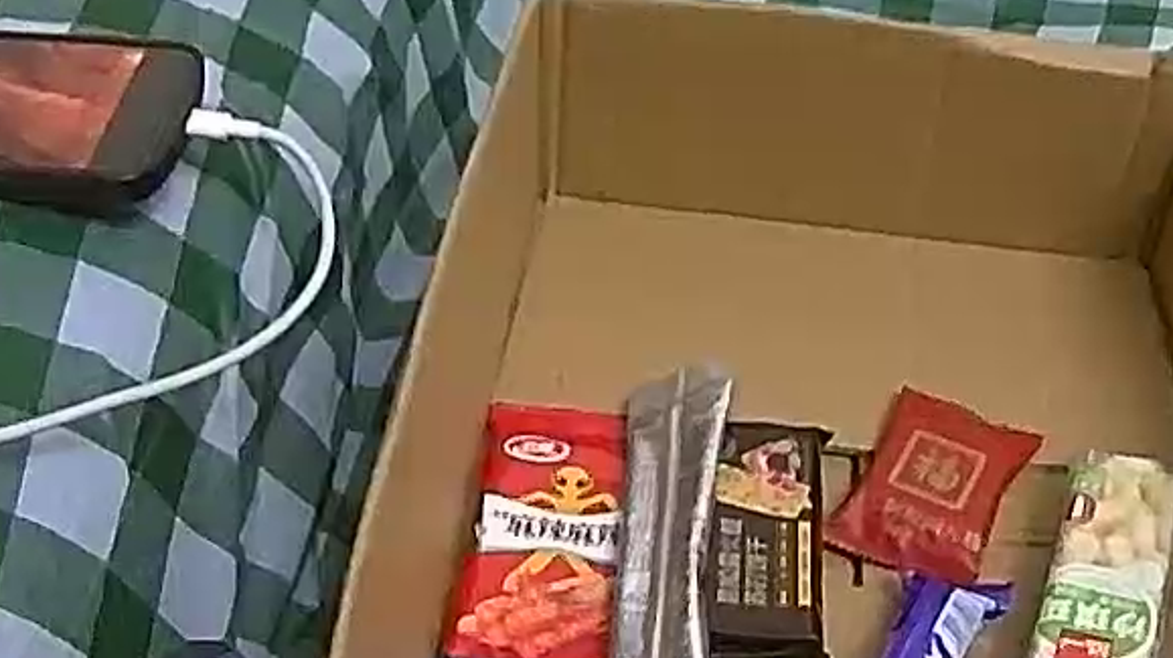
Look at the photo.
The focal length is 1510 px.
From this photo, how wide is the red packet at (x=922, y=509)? 4.7 centimetres
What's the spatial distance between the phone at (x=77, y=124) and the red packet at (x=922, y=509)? 30.3 centimetres
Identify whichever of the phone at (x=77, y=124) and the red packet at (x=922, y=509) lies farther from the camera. The red packet
